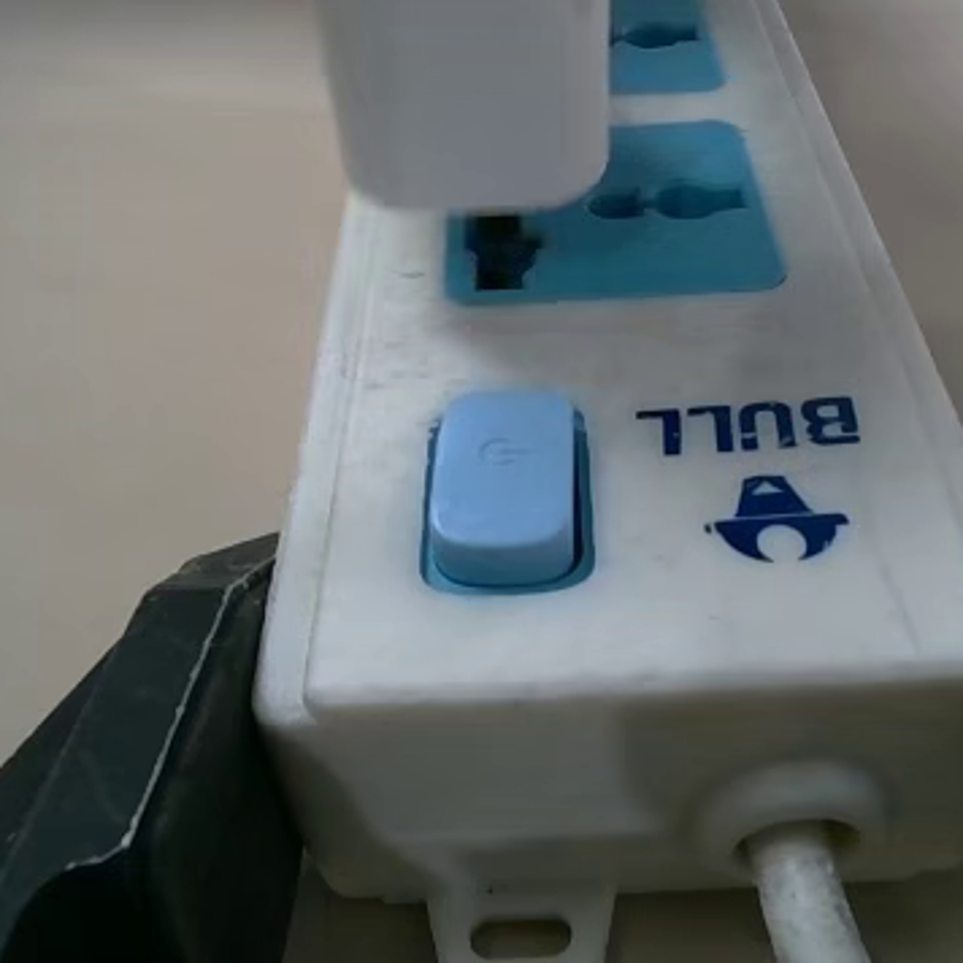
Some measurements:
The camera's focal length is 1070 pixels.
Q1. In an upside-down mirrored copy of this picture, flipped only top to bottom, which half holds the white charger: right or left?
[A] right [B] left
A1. [A]

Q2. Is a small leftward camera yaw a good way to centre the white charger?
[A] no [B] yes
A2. [A]

